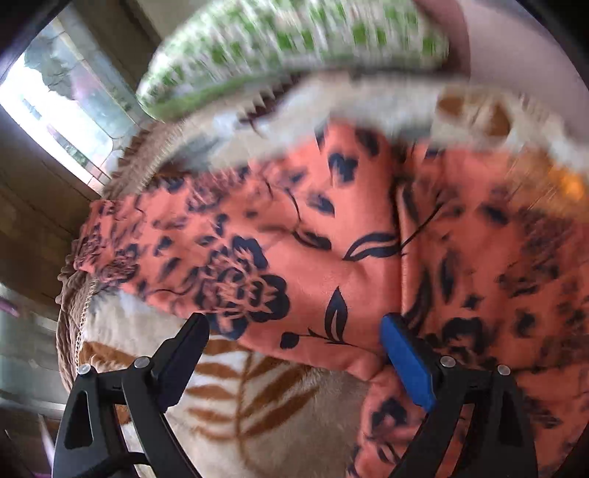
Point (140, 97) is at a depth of 25.6cm.
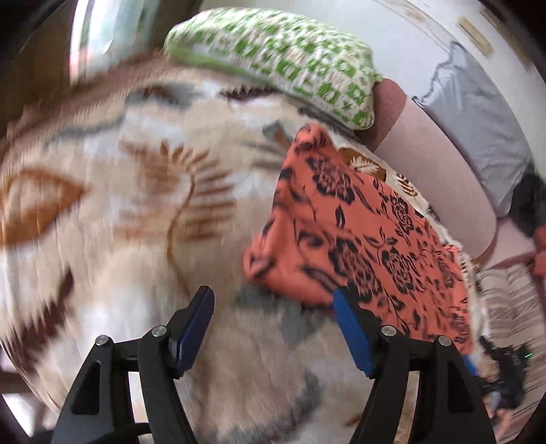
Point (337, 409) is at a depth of 14.2cm.
